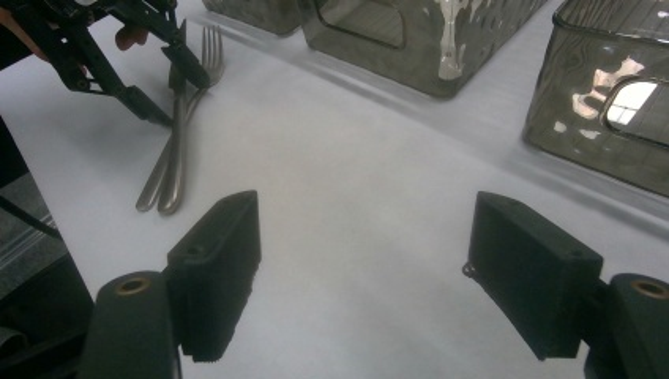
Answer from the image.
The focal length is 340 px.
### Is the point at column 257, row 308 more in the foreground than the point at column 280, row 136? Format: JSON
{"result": true}

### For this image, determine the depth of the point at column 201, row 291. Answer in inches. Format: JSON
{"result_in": 2.6}

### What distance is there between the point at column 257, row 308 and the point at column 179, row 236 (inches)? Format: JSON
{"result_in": 3.1}

